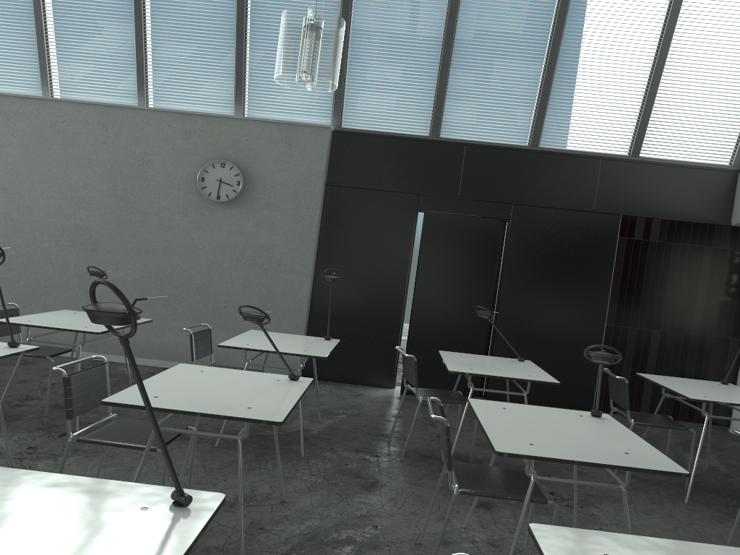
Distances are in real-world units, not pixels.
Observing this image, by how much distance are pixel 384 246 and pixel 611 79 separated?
8.86ft

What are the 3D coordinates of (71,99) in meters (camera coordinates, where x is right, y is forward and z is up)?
(-2.94, 6.32, 1.76)

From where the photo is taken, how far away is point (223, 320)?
6312mm

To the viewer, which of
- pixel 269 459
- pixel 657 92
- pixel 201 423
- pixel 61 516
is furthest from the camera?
pixel 657 92

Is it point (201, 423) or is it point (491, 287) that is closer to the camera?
point (201, 423)

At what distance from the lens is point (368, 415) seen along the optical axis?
5.32 meters

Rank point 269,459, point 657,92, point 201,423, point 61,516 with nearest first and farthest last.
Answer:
point 61,516 → point 269,459 → point 201,423 → point 657,92

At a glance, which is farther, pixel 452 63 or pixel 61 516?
pixel 452 63

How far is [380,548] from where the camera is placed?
293cm

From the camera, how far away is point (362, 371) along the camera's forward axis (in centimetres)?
651

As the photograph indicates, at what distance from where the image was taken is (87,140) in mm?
6331

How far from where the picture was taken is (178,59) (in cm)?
636

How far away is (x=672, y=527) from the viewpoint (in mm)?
3562

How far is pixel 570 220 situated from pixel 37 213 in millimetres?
5286

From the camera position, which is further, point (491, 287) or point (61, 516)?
point (491, 287)

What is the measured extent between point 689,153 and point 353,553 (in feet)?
17.5

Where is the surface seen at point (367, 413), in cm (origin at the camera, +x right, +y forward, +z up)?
(-2, 537, -114)

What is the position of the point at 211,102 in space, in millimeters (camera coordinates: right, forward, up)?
(-1606, 6487, 1774)

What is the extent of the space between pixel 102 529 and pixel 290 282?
193 inches

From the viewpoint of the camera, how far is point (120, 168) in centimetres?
632

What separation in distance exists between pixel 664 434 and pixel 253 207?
4364mm

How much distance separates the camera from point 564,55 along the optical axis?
6.06 m

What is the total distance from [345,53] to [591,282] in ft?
10.8
